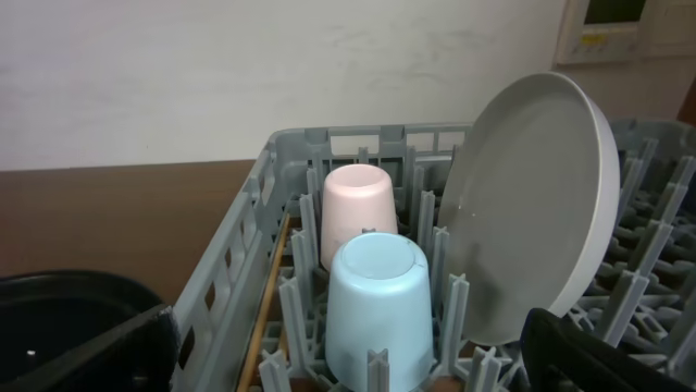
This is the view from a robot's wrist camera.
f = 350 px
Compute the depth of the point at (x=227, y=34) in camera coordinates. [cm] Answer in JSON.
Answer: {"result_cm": 53.3}
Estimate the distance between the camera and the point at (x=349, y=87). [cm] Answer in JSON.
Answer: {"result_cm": 57.3}
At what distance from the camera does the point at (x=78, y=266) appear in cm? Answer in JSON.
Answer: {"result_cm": 39.2}
